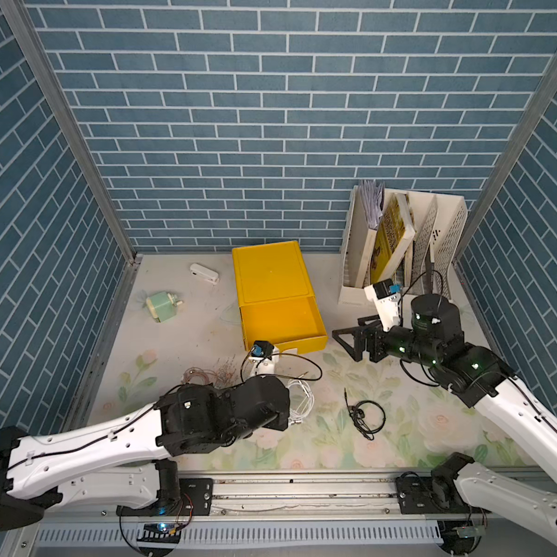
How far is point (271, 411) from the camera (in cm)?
47.0
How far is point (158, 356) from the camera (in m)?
0.978
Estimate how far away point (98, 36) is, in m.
0.761
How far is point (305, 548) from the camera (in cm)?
69.8
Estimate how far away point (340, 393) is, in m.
0.912
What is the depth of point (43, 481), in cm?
40.6
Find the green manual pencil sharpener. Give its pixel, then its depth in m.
(163, 305), 0.997 m
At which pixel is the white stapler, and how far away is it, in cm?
(197, 270), 115.1 cm
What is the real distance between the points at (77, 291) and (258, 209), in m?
0.588
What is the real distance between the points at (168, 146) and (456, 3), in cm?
75.1
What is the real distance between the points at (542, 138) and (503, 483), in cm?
82.0
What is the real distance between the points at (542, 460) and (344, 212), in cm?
84.5
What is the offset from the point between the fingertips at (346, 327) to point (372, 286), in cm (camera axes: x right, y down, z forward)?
3.3, -8.6, -8.1
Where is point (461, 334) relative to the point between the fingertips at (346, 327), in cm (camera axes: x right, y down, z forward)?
15.1, -1.0, -17.4
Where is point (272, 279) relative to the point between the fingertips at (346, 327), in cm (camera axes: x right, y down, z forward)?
-16.0, -10.2, 15.4
